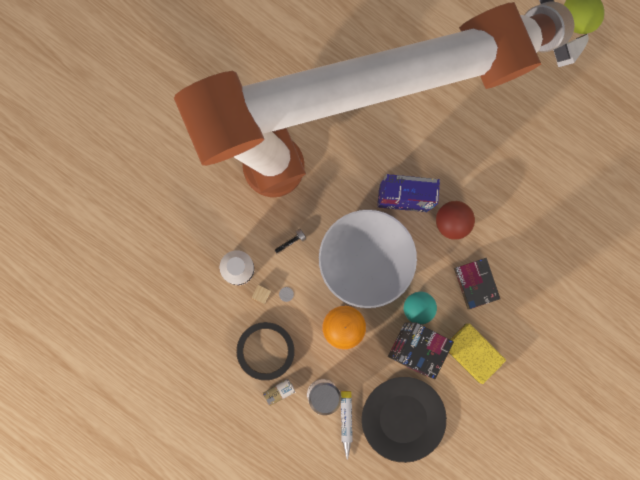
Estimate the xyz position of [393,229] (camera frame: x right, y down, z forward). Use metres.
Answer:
(0.126, -0.018, 2.195)

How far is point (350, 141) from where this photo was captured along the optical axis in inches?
87.88

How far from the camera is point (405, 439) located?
2.20 meters

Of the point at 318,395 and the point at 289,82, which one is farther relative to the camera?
the point at 318,395

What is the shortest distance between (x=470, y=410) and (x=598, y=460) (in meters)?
0.24

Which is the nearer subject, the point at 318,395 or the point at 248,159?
the point at 248,159

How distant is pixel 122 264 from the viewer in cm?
220.8

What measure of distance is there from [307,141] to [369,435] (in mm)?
516

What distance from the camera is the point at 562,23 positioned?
1798mm

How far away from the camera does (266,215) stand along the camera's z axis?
222.0cm

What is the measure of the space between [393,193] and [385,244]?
0.17m

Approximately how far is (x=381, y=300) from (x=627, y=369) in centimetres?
44.6

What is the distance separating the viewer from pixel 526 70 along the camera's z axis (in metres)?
1.70

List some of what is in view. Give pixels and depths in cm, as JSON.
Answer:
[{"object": "battery", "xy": [279, 392], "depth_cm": 217.5}, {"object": "ball", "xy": [420, 307], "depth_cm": 216.1}]

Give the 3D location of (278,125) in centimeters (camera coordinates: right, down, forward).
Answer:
(-5.0, -13.8, 154.7)

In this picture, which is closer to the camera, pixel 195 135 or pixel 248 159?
pixel 195 135

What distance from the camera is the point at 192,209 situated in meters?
2.22

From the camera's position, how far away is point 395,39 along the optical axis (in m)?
2.25
